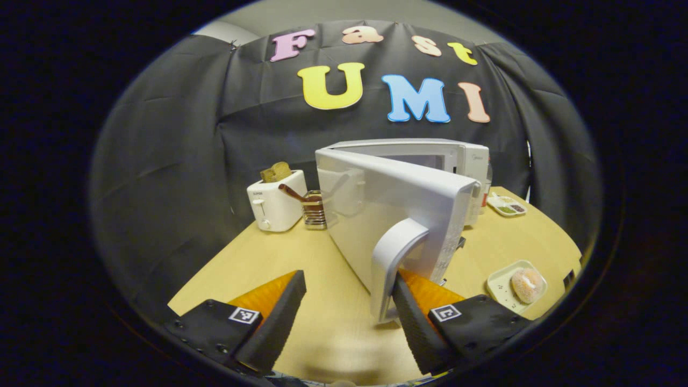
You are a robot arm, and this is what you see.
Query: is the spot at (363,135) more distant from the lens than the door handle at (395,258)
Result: yes
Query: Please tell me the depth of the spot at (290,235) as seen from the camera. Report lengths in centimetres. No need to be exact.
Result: 51 centimetres
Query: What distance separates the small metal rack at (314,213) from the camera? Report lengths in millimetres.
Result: 521 millimetres
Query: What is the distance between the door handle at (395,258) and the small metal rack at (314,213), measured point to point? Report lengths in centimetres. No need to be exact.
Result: 43 centimetres
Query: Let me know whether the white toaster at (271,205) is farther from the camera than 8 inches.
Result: yes
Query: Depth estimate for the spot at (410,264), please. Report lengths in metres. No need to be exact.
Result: 0.13 metres
